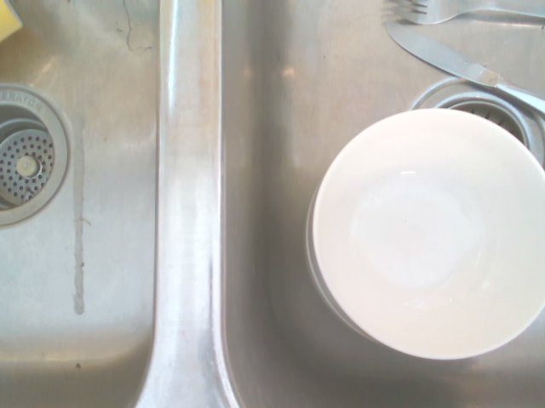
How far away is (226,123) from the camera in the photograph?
243 millimetres

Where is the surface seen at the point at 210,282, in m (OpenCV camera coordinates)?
(-0.027, 0.037, 0.225)

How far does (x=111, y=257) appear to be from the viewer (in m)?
0.419

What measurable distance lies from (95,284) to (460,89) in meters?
0.333

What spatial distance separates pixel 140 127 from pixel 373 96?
19.1 cm

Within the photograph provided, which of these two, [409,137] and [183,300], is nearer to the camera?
[183,300]

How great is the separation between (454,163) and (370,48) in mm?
135

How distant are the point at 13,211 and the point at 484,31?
16.03 inches

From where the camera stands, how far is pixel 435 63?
42.1 centimetres

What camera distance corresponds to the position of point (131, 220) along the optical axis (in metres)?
0.420

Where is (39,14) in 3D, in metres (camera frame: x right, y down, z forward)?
(-0.194, -0.153, 0.432)

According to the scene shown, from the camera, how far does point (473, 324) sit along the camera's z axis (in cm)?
32.4

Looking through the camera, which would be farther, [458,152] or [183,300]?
[458,152]

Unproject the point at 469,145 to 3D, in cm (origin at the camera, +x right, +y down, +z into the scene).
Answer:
(12.5, -3.4, 33.1)

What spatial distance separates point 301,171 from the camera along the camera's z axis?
0.419 m

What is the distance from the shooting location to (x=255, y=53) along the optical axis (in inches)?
15.71

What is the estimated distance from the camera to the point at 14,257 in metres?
0.422

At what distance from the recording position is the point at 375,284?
0.339 meters

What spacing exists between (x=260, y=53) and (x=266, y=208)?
12.5 cm

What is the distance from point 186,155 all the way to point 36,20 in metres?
0.286
